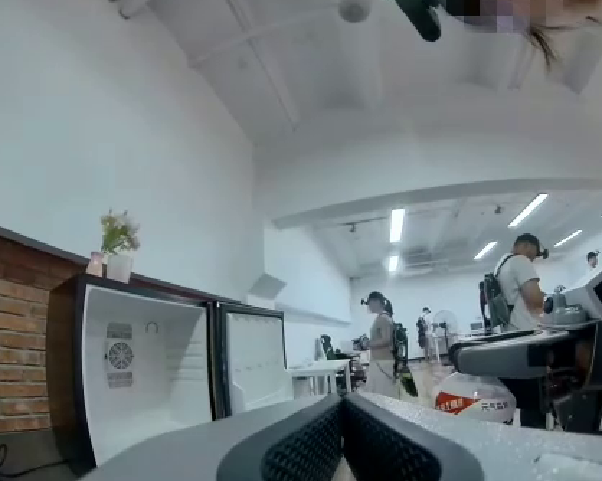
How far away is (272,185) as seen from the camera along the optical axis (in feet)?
7.062

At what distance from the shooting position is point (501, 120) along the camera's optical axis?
1478mm

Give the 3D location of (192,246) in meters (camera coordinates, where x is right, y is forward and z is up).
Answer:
(-0.687, 1.355, -0.025)

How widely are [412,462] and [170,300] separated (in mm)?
693

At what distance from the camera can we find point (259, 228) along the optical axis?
187.3 cm

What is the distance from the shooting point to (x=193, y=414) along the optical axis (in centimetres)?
57.5

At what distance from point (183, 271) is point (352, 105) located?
7.111 ft

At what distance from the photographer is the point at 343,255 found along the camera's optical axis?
4.653 metres

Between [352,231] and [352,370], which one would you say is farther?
[352,231]

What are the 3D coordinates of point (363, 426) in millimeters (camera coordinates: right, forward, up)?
(24, 70, -80)

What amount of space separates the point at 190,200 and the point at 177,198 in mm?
109

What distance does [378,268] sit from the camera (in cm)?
497.9

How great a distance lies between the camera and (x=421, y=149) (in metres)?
1.686

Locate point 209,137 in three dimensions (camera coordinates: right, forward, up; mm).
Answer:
(-748, 1720, 840)

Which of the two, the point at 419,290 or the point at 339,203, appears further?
the point at 419,290

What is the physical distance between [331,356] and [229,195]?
3.013m

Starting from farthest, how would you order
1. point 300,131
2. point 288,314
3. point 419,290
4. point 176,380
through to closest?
point 419,290
point 288,314
point 300,131
point 176,380

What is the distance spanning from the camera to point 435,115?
174.5cm

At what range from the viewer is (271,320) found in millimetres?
943

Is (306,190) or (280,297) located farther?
(280,297)

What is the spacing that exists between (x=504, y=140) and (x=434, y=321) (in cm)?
414.5

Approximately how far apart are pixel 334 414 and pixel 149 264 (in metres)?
1.252

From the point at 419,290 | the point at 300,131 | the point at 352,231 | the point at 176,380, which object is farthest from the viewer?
the point at 419,290
